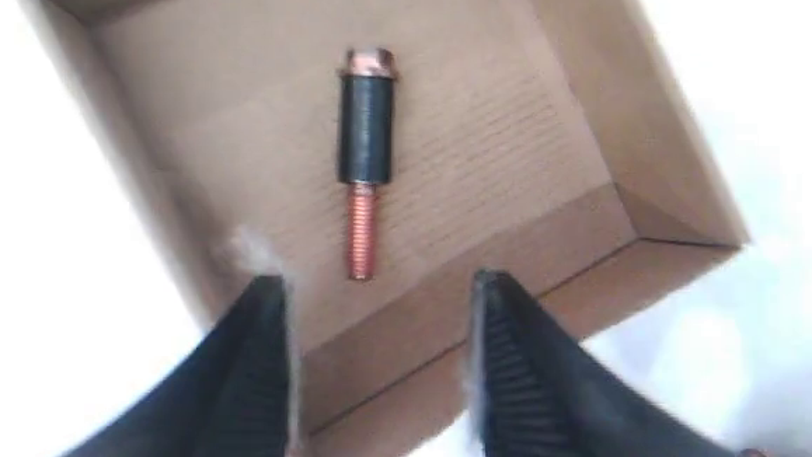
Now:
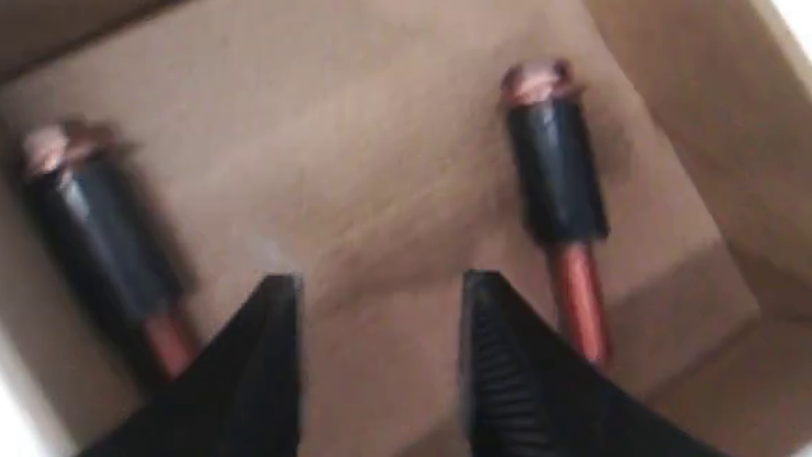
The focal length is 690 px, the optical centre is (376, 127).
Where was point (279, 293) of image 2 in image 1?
on the gripper
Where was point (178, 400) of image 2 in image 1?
on the gripper
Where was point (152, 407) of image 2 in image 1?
on the gripper
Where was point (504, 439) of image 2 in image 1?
on the gripper
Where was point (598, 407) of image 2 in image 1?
on the gripper
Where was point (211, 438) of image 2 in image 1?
on the gripper
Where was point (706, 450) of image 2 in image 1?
on the gripper
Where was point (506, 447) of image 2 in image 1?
on the gripper
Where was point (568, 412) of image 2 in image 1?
on the gripper
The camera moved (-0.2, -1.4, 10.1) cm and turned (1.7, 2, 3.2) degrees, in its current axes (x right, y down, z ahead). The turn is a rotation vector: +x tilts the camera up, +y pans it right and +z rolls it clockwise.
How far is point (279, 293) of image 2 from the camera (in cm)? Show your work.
Same point in image 1: it moves with the camera, so can't triangulate
Depth ≈ 10.7 cm
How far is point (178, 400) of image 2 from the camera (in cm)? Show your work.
Same point in image 1: it moves with the camera, so can't triangulate
Depth ≈ 7.8 cm
